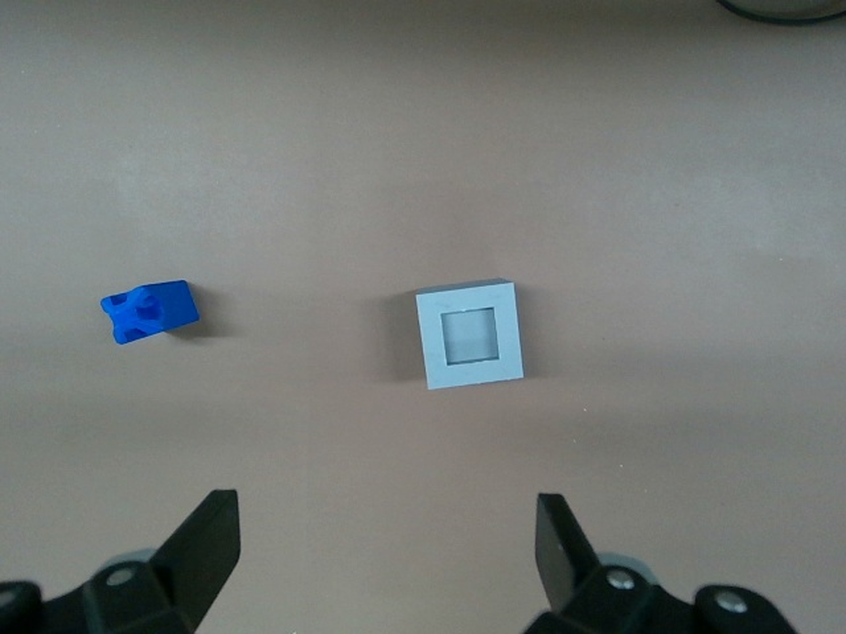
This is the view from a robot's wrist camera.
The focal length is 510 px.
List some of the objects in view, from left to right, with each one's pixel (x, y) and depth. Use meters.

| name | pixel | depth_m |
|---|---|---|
| blue plastic block | [148, 309] | 0.472 |
| light blue square block | [469, 333] | 0.473 |

